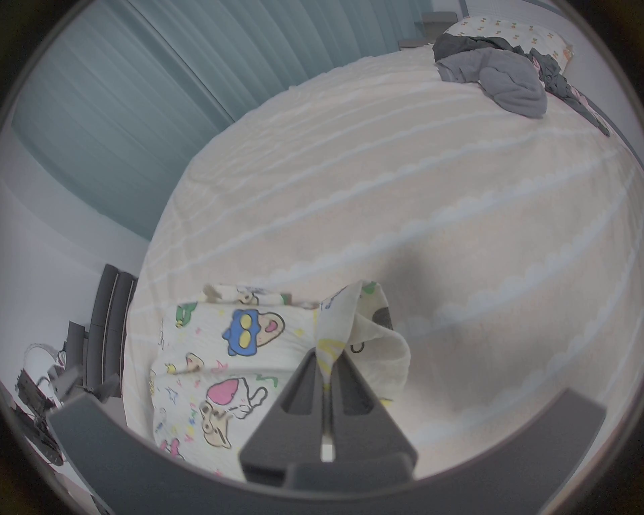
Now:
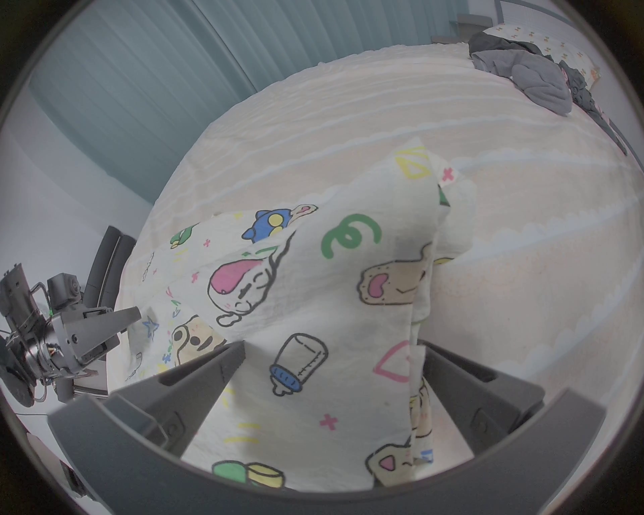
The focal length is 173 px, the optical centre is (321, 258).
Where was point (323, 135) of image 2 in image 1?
[288, 196]
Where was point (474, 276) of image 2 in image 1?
[410, 352]
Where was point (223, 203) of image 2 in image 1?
[210, 267]
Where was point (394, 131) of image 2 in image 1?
[351, 190]
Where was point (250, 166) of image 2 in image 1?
[228, 228]
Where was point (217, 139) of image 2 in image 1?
[198, 184]
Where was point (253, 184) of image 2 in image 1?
[232, 251]
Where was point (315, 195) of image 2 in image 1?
[283, 273]
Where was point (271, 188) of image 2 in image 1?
[248, 259]
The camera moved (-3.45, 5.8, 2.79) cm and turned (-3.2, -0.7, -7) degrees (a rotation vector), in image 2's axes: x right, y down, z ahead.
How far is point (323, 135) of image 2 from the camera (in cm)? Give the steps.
Match in image 1: (288, 196)
Lens distortion: too large to triangulate
Estimated depth: about 20.3 cm
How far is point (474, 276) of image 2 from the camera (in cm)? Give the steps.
Match in image 1: (410, 352)
Lens distortion: too large to triangulate
Estimated depth: about 8.3 cm
